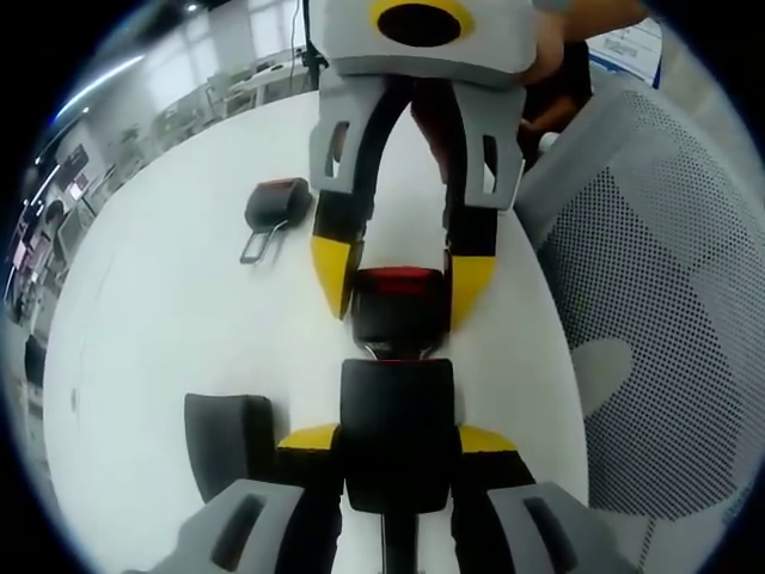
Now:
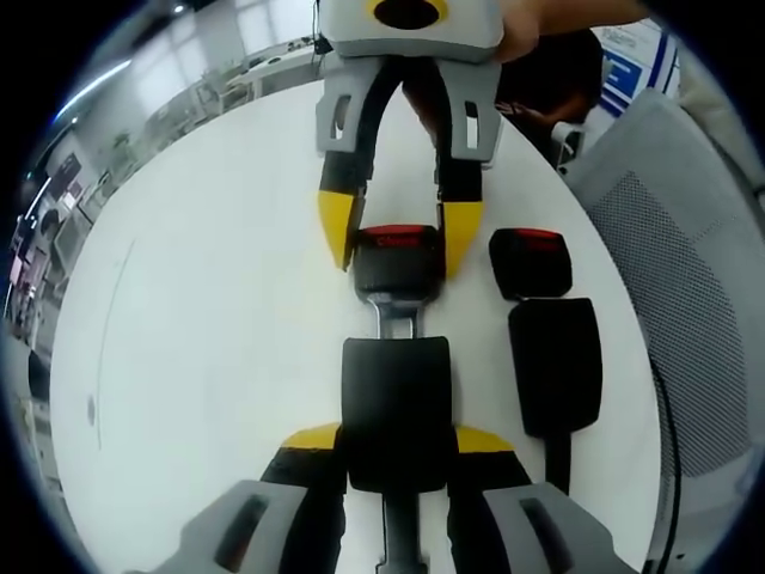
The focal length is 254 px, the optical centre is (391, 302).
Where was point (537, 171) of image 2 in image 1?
hidden
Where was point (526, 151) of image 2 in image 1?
hidden
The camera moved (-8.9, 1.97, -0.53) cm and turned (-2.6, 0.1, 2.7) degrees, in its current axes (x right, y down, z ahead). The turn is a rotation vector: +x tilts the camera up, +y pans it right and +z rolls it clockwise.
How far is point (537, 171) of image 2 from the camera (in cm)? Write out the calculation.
In image 1: hidden, so can't triangulate
Depth by eye ~ 21.8 cm
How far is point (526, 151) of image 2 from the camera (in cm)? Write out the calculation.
In image 1: hidden, so can't triangulate
Depth by eye ~ 23.7 cm
